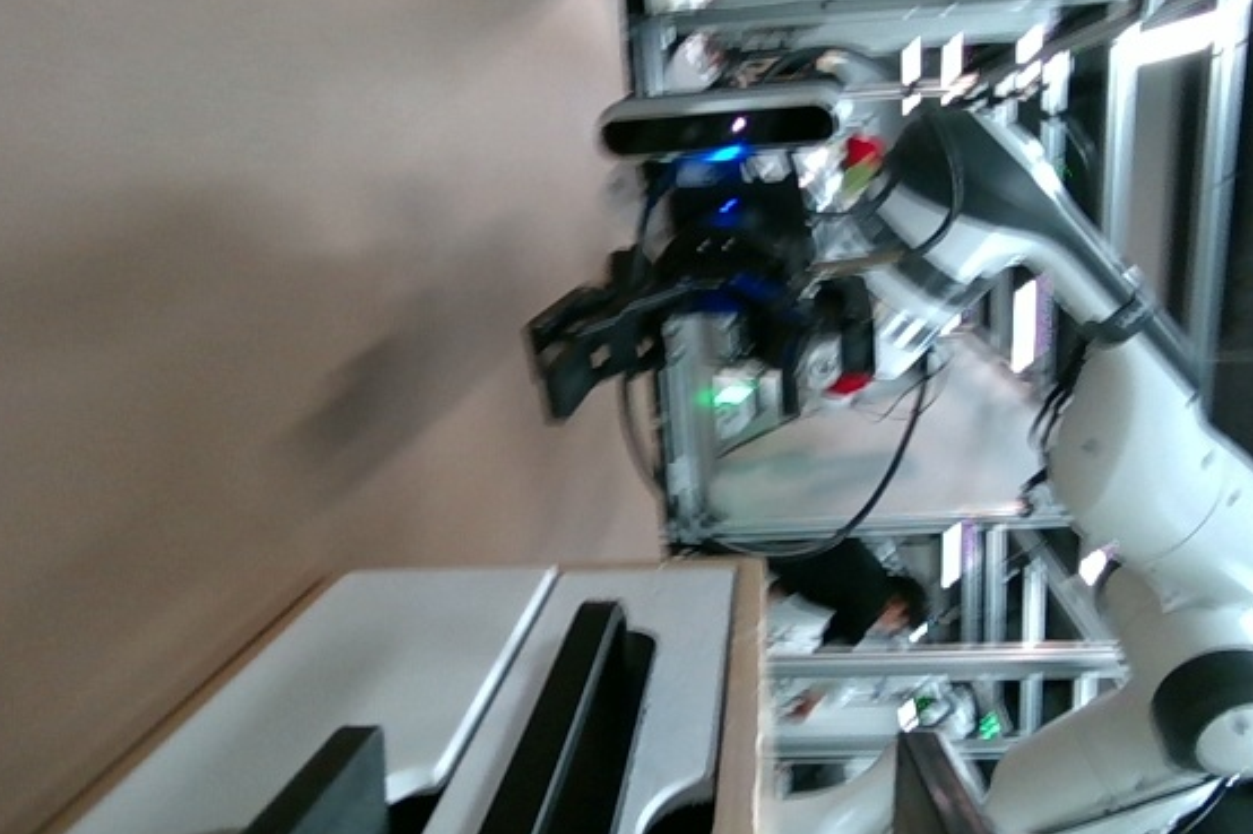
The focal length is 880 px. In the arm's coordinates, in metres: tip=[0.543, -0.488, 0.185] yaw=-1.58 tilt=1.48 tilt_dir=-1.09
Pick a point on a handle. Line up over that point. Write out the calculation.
Handle: at (548, 769)
Going straight down, the gripper lands: left of the image
Offset right in the image ≈ 0.052 m
Offset up in the image ≈ -0.003 m
Image right, in the arm's axes = (cos(yaw), sin(yaw)) = (cos(-1.58), sin(-1.58)) = (-0.009, -1.000)
Image up, in the arm's axes = (-sin(yaw), cos(yaw)) = (1.000, -0.009)
Move = offset right · image right + offset up · image up = 0.052 · (-0.009, -1.000) + (-0.003) · (1.000, -0.009) = (-0.003, -0.052) m
Target = tip + move = (0.543, -0.488) + (-0.003, -0.052) = (0.540, -0.540) m
Length of the move = √((-0.003)² + (-0.052)²) = 0.052 m
Lined up before the move (within 0.02 m)? 0.052 ≥ 0.02, so no
